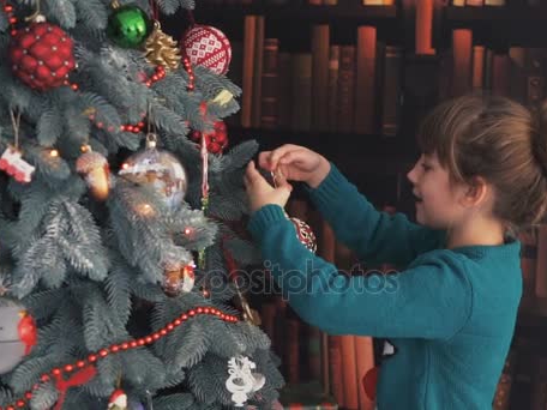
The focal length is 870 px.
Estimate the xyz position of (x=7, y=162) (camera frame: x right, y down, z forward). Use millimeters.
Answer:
(-352, -56, 1162)

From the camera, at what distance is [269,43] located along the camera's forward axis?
2.41 metres

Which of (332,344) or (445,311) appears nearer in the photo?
(445,311)

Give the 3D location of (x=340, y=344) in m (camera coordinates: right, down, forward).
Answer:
(0.18, 0.39, 2.43)

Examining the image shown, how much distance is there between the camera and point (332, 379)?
244 centimetres

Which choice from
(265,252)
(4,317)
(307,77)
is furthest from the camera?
(307,77)

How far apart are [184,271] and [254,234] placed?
14 centimetres

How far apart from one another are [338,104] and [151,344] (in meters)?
1.16

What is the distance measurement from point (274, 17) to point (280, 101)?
0.78 ft

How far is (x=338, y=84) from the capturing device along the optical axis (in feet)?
7.81

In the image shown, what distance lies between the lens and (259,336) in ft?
4.81

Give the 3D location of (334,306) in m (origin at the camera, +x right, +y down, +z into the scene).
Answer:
(0.09, 0.16, 1.36)

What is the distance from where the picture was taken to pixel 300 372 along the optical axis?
96.9 inches

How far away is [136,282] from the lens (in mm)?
1333

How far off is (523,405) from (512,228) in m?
0.92

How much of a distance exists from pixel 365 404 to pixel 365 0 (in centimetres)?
111

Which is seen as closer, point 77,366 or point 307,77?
point 77,366

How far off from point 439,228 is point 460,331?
0.65 ft

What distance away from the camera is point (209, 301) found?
144 centimetres

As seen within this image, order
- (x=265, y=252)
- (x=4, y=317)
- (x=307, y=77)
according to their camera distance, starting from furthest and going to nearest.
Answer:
1. (x=307, y=77)
2. (x=265, y=252)
3. (x=4, y=317)

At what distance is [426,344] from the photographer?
4.77 ft

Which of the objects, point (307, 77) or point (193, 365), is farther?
point (307, 77)

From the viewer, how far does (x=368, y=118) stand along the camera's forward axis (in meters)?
2.36
